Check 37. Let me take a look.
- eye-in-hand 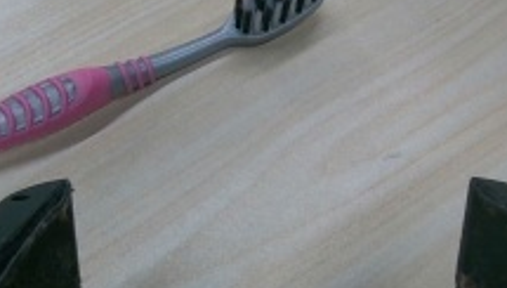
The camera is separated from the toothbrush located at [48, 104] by 5.2 in.
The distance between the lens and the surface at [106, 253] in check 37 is 4.7 in.
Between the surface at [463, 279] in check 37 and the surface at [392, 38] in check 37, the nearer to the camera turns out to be the surface at [463, 279] in check 37.
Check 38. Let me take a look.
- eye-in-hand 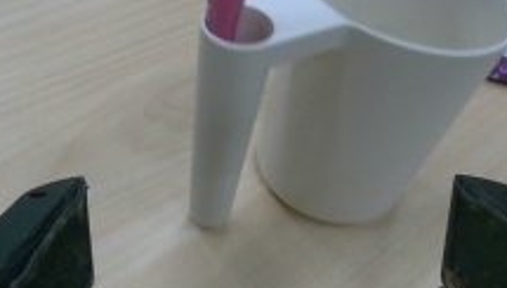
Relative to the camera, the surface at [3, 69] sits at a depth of 10.1 in.
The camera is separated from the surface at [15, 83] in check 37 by 5.8 in.
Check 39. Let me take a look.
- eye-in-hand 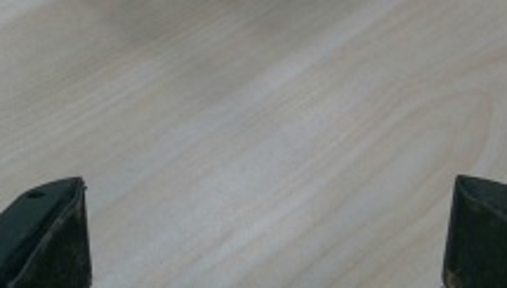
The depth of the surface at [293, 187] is 5.9 in.
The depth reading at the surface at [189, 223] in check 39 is 5.5 in.
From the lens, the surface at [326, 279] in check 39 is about 5.3 in away.
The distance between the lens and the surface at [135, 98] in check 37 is 5.7 in.
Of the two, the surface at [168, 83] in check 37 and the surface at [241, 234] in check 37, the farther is the surface at [168, 83] in check 37.
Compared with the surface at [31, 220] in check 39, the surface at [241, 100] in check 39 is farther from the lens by 3.6 in.
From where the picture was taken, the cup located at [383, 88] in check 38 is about 6.7 in away.
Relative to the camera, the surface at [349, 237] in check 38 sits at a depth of 8.9 in.
